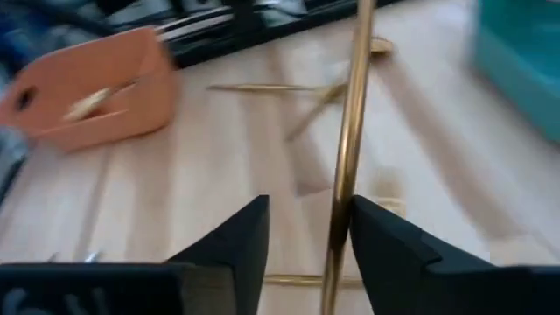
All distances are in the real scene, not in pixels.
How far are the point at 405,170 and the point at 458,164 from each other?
0.046m

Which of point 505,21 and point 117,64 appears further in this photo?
point 117,64

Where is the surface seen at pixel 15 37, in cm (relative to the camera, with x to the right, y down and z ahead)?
(-40.6, -18.3, 42.5)

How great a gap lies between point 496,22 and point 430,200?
0.766ft

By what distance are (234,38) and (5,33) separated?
33.2 cm

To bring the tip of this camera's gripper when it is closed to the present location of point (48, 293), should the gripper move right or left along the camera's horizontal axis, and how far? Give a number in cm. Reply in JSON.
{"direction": "left", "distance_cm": 3.9}

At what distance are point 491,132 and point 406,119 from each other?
0.252ft

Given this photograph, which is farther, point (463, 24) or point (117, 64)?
point (117, 64)

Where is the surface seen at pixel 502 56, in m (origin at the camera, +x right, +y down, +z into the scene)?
(0.210, -0.098, 0.270)

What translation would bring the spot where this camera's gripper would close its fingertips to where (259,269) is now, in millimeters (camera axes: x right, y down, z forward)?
(-18, 14, -25)

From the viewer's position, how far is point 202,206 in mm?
291

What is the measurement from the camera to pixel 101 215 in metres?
0.314

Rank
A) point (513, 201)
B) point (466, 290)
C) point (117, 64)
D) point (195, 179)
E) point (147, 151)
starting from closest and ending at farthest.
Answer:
point (466, 290) → point (513, 201) → point (195, 179) → point (147, 151) → point (117, 64)

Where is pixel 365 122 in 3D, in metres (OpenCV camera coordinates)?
(0.088, -0.039, 0.309)

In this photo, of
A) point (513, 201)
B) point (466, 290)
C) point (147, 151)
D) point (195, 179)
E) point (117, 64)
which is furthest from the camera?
point (117, 64)

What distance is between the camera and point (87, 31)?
0.409 metres

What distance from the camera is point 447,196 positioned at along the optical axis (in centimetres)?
24.1

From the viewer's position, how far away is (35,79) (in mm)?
390

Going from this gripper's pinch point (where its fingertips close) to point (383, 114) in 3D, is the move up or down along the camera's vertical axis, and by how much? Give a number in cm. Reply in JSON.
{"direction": "up", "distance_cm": 6.7}

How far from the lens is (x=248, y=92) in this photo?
1.267 feet

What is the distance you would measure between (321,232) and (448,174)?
0.409 ft

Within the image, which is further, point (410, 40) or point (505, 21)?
point (410, 40)

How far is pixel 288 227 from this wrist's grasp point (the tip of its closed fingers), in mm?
154

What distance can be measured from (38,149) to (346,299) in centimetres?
47.7

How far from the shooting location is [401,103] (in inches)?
12.37

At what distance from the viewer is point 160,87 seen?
358 millimetres

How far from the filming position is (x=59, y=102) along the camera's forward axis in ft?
1.356
